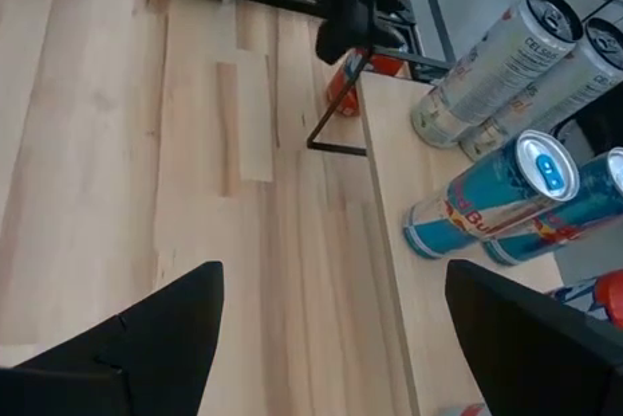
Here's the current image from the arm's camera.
I'd like to know the width of the white canned beverage at (536,31). (Unit: inches) around 2.1 inches
